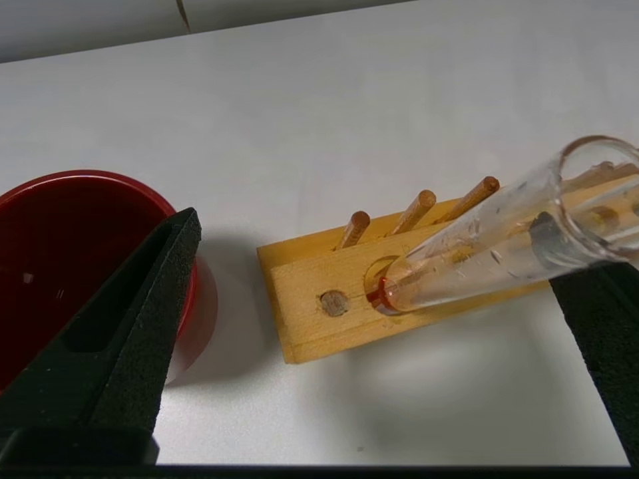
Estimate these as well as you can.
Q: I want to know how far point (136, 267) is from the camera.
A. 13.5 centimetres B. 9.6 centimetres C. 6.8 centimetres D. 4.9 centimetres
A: B
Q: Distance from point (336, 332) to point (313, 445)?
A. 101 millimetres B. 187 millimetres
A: A
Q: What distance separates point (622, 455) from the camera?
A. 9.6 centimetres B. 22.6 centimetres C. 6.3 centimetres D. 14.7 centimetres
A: B
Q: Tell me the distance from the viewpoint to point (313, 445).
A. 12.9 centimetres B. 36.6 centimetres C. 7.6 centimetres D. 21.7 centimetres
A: D
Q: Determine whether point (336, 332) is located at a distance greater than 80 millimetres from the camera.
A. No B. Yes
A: B
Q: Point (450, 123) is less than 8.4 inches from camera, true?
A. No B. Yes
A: A
